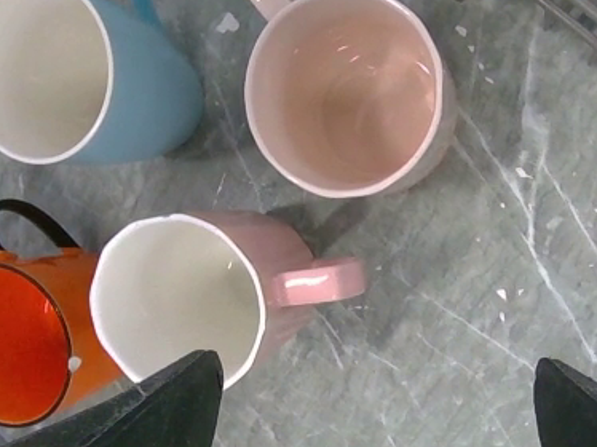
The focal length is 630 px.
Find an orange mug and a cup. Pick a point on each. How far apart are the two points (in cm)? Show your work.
Orange mug: at (19, 350), depth ≈ 37.8 cm
Cup: at (225, 281), depth ≈ 38.4 cm
Offset in the image plane ≈ 13.1 cm
Depth offset = 38.4 − 37.8 = 0.6 cm
Distance = √(offset in the image plane² + depth offset²) = √(13.1² + 0.6²) = 13.1 cm
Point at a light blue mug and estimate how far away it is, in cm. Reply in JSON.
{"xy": [72, 77], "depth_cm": 32.8}
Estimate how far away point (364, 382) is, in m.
0.38
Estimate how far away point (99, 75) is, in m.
0.34
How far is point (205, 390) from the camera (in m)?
0.14
